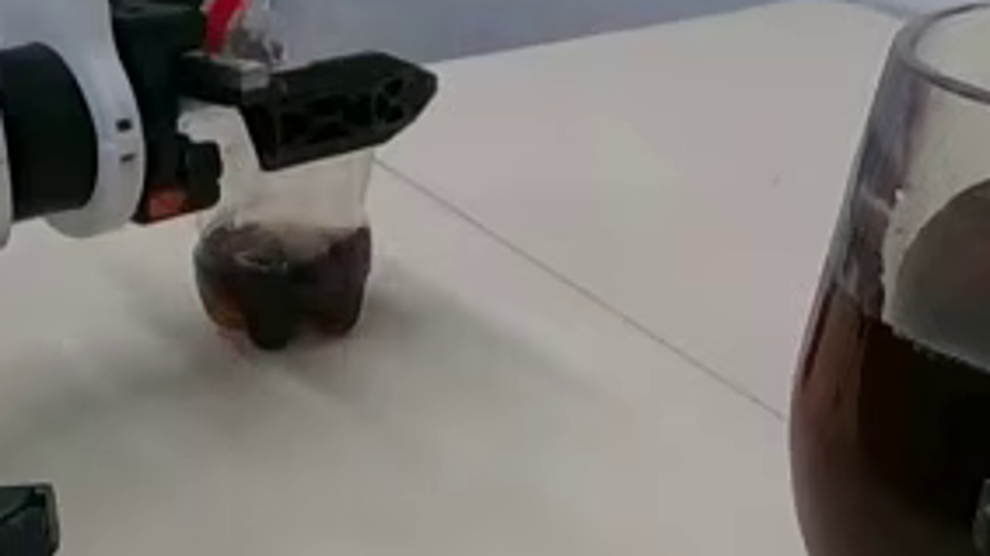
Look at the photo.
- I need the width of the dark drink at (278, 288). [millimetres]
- ~57 millimetres
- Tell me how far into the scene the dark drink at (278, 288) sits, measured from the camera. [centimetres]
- ~45.4 centimetres
